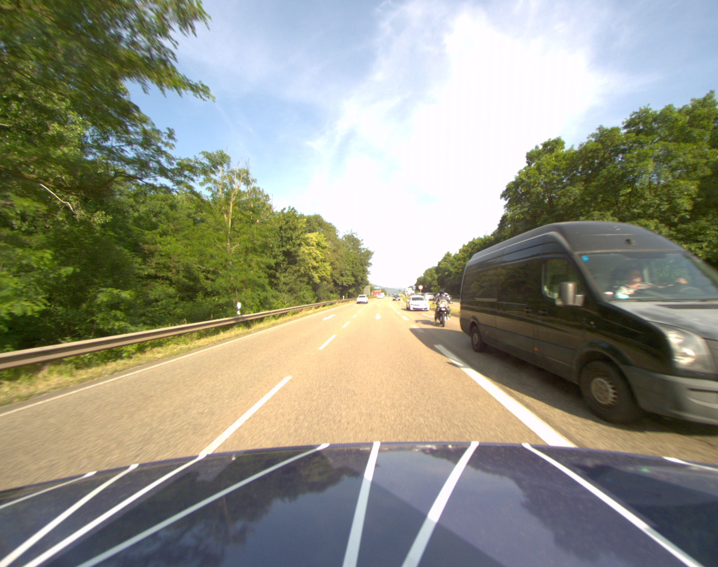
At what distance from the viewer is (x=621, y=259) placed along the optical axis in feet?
12.2

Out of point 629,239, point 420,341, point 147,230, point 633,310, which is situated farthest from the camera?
point 147,230

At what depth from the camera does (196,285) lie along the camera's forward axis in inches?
1124

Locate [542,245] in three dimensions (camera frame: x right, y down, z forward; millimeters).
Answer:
(3096, -639, 4710)

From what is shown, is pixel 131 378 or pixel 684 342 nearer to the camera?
pixel 684 342

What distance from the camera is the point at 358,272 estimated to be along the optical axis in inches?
2656

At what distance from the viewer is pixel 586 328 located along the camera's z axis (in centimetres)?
337

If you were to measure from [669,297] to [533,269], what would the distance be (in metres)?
1.77

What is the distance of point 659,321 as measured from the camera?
2.82 metres

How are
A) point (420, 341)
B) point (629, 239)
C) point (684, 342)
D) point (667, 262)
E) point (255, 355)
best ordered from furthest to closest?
point (420, 341), point (255, 355), point (629, 239), point (667, 262), point (684, 342)

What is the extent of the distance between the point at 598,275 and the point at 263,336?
11785 millimetres

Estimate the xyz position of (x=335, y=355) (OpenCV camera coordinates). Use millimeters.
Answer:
(-648, 2069, 8288)

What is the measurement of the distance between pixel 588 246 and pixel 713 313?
1498mm

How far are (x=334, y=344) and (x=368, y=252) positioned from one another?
65.3 metres

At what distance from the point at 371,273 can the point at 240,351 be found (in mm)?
69234

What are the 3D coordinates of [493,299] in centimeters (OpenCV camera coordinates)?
(303, 37, 628)

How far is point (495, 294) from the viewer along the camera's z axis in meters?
6.25

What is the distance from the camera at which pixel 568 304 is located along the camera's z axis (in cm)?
351

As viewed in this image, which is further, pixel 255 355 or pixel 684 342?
pixel 255 355

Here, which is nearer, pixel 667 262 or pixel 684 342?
pixel 684 342

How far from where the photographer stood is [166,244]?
28827 mm

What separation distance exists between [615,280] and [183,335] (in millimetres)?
11793

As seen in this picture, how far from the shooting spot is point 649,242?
3951 mm
